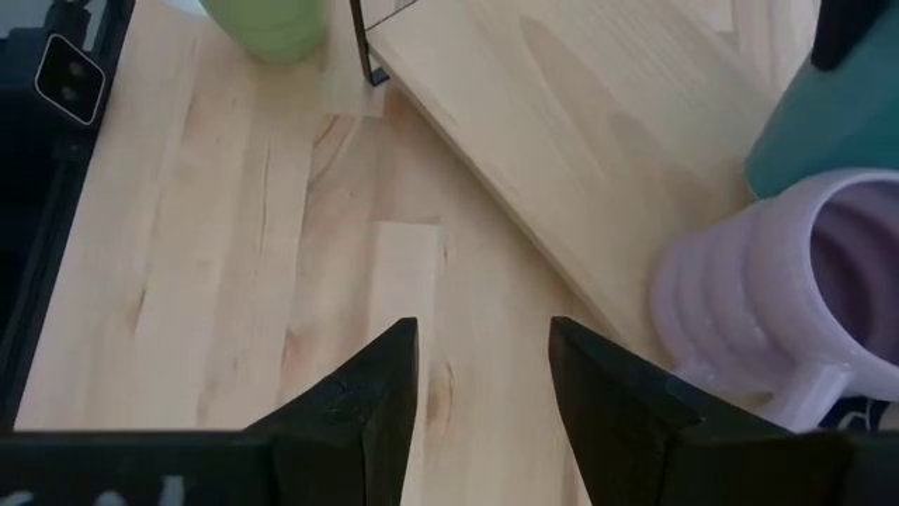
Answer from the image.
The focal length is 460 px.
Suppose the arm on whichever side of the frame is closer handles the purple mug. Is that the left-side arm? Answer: no
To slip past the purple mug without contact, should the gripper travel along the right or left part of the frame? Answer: left
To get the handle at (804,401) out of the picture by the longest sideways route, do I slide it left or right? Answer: left
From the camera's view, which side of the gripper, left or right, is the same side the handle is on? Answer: right
